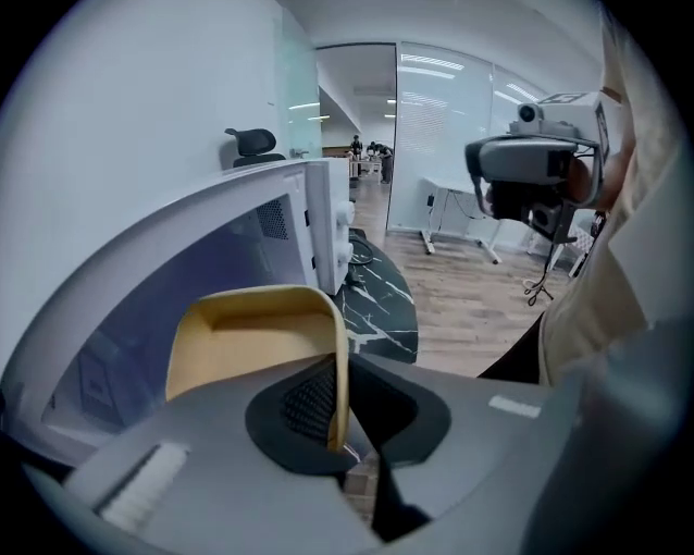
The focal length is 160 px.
Input: Please report the distance between the lens and the surface at (x=400, y=218).
A: 1.3 m
B: 0.8 m
C: 2.0 m
Output: C
Input: depth from camera for the surface at (x=450, y=295)
A: 2.3 m
B: 1.3 m
Output: B
Input: which of the surface at (x=490, y=311) and the surface at (x=382, y=142) does the camera see from farther away
A: the surface at (x=382, y=142)
B: the surface at (x=490, y=311)
Output: A
Input: Q: distance between the surface at (x=292, y=347) and the surface at (x=450, y=295)?
A: 0.9 m
B: 1.6 m
Output: B
